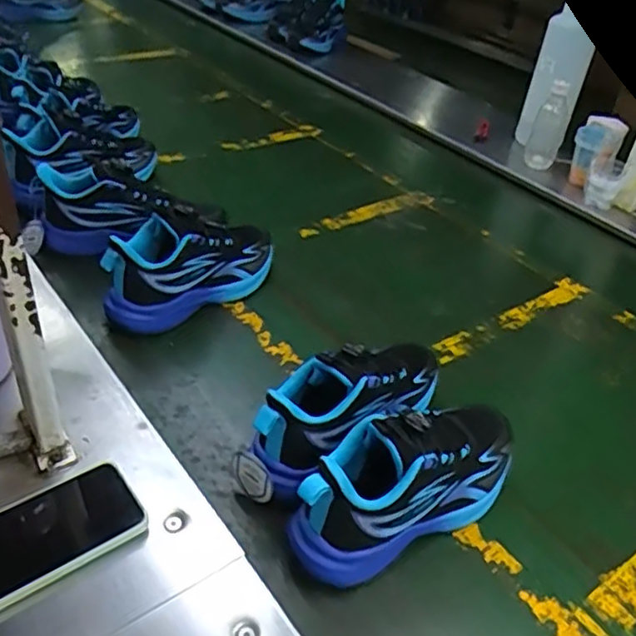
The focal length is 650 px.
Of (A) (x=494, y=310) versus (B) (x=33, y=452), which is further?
(A) (x=494, y=310)

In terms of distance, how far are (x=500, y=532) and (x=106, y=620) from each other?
32.7 centimetres

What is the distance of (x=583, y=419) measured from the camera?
68.8cm

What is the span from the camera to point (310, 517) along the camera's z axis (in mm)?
489

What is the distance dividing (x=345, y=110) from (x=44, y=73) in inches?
22.58

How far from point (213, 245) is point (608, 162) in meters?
0.710

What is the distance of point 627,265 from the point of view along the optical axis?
103.8cm

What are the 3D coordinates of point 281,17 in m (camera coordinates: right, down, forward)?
(-0.096, -0.798, 1.726)

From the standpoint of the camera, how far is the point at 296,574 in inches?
20.60

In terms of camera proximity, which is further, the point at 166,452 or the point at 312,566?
the point at 166,452

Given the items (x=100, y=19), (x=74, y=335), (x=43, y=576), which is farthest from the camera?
(x=100, y=19)

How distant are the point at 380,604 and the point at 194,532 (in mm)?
157

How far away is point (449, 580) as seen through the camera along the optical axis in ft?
1.722

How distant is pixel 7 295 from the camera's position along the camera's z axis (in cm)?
45.5

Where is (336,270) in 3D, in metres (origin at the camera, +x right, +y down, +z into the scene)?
(0.026, -0.067, 0.905)

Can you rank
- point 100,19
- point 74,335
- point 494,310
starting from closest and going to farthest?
point 74,335 → point 494,310 → point 100,19

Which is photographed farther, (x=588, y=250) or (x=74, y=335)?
(x=588, y=250)

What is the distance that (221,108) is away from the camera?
134.1cm

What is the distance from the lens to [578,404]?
2.316 ft

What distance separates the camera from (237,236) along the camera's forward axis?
2.648 feet

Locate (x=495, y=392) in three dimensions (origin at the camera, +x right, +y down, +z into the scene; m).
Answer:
(0.192, 0.081, 0.702)

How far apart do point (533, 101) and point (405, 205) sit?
358mm

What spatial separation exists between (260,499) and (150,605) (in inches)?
5.06
